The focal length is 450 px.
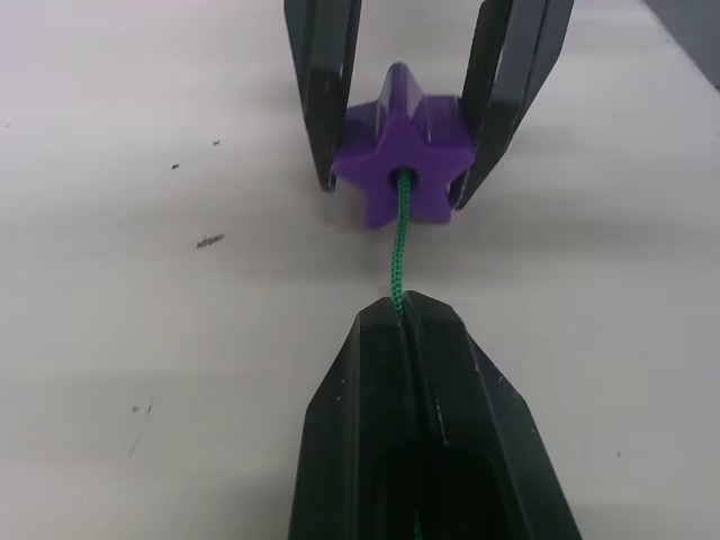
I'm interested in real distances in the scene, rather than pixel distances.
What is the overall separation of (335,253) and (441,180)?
33mm

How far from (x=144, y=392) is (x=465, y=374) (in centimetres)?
7.1

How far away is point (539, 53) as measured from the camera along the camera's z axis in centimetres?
9.0

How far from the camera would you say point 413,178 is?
0.345ft

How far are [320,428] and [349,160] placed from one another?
5.9 cm

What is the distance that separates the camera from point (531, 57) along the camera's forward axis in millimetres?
90

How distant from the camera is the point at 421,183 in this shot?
10.6 centimetres

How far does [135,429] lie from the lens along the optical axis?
0.092 metres

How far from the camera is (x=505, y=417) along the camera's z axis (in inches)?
2.46

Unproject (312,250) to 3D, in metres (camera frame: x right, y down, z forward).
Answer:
(-0.013, -0.005, 0.117)

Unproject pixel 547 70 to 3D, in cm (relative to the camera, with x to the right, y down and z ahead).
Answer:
(4.0, -4.2, 9.3)

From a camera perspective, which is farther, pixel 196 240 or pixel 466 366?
pixel 196 240

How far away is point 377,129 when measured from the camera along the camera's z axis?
100mm

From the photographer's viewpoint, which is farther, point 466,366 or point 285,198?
point 285,198

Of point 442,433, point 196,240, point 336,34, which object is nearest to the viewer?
point 442,433

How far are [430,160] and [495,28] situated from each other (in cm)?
3.0

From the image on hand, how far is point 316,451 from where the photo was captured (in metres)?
0.061

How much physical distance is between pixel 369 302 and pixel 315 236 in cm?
2.6

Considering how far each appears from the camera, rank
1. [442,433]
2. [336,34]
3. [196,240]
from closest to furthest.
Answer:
[442,433], [336,34], [196,240]

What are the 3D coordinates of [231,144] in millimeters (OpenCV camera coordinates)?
(-41, -40, 141)

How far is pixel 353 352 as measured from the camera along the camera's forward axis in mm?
71

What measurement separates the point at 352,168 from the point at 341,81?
0.72 inches

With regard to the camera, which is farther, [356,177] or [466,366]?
[356,177]
